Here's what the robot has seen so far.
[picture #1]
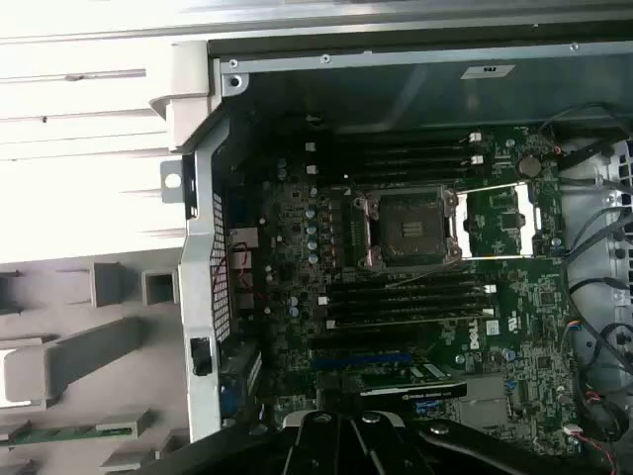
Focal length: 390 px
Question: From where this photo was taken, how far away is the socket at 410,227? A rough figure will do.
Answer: 14 in

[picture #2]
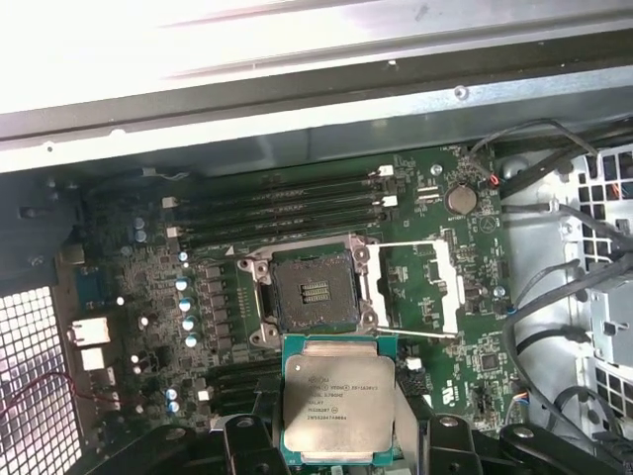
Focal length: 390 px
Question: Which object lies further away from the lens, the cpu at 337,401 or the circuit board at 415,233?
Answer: the circuit board

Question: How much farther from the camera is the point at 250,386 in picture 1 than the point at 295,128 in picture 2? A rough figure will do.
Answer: 6 in

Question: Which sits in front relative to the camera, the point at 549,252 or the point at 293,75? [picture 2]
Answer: the point at 293,75

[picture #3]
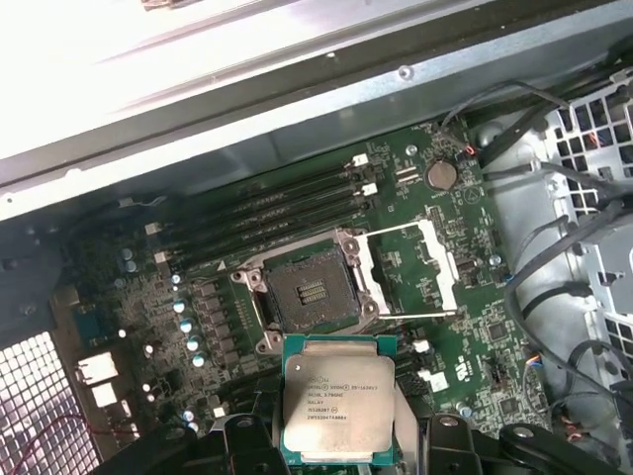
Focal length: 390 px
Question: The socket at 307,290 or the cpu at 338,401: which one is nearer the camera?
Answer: the cpu

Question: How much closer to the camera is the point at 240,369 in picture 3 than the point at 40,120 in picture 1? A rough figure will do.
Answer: 3 in

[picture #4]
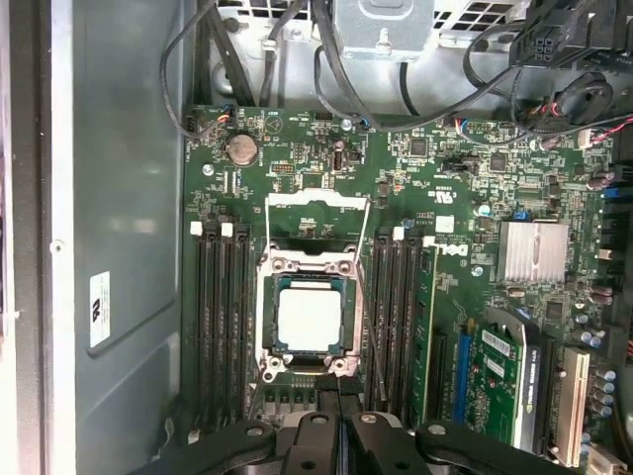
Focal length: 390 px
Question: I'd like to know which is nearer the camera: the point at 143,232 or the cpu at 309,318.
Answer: the point at 143,232

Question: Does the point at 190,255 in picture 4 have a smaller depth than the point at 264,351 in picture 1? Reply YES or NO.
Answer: YES

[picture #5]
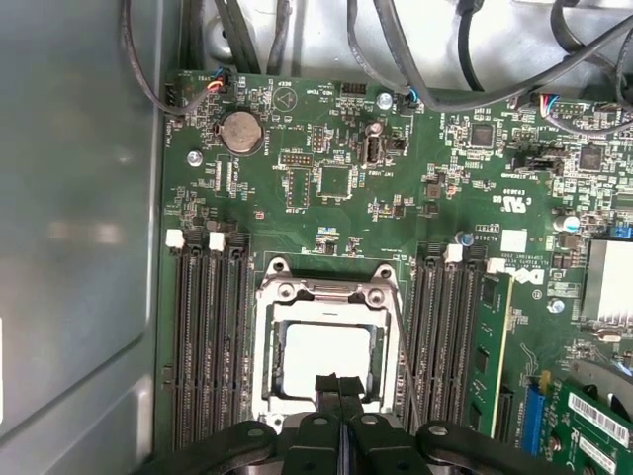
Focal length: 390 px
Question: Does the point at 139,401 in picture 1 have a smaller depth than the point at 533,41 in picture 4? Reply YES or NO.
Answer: NO

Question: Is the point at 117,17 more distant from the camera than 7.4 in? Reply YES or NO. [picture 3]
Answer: YES

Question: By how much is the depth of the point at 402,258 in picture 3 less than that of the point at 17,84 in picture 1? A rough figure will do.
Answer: 3 in

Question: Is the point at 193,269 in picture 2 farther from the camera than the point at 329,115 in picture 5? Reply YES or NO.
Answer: YES

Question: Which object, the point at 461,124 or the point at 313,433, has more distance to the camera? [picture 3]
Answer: the point at 461,124

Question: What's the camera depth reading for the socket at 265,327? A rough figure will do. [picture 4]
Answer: 11 in

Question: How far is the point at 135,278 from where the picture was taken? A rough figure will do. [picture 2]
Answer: 11 in

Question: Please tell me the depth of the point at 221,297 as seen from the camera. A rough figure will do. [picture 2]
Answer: 11 in

